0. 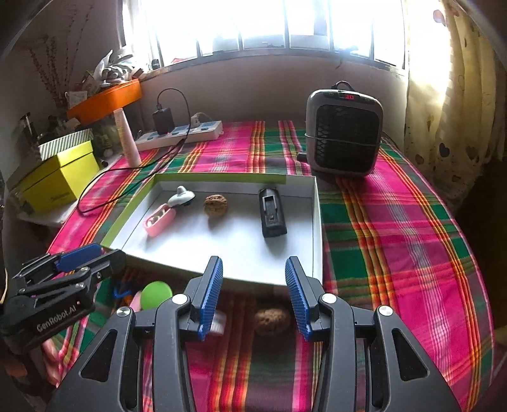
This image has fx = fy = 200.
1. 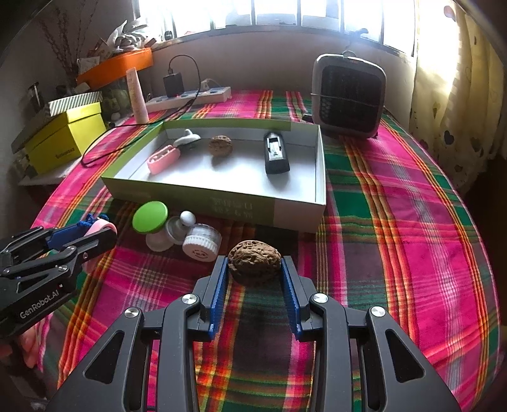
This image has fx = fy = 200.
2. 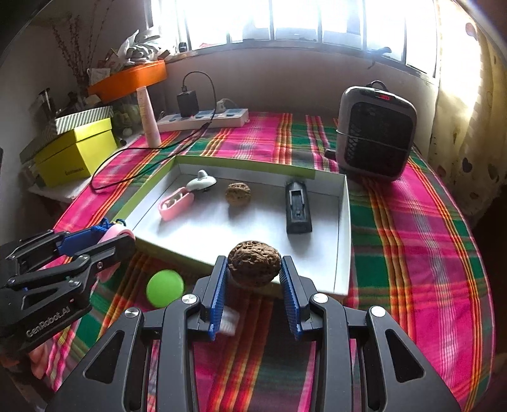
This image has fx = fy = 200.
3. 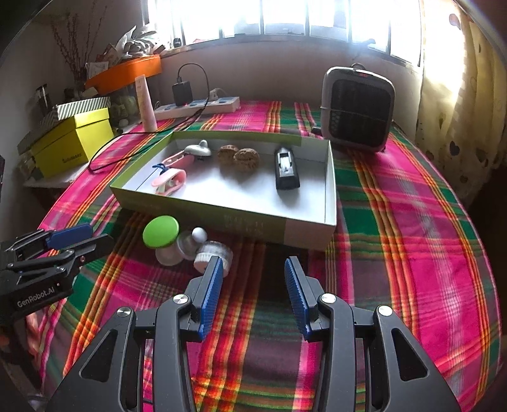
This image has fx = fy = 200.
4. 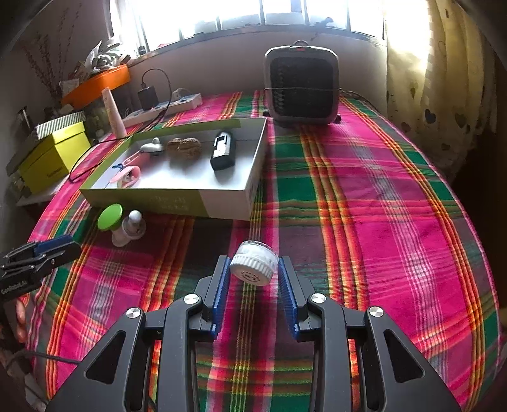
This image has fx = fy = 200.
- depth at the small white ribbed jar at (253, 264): 104 millimeters.
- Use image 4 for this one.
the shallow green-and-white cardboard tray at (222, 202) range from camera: 156 millimeters.
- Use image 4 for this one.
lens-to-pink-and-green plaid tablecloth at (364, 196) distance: 172 millimeters.
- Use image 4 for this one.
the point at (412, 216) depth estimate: 148 millimeters.
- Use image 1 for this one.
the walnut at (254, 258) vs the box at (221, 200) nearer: The walnut.
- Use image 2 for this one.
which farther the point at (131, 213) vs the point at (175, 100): The point at (175, 100).
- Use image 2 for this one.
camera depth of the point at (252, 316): 144 millimeters.
